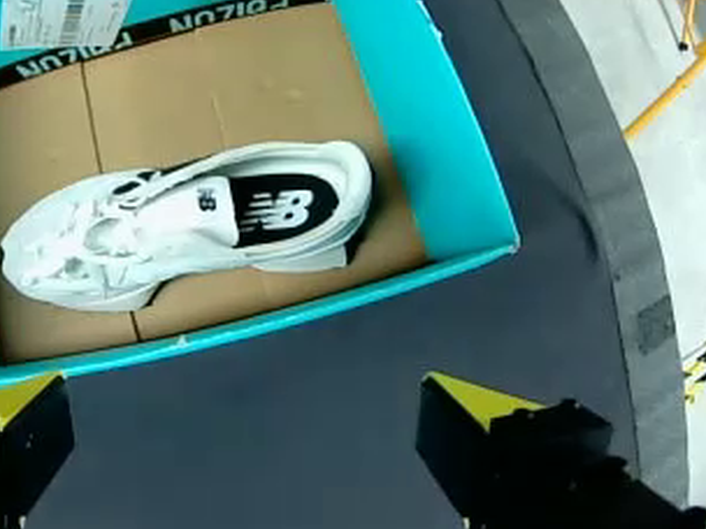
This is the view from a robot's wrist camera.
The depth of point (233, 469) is 38.2cm.
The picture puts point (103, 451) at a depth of 36.1cm.
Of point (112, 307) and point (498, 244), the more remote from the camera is point (112, 307).
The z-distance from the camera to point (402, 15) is 30.7cm.
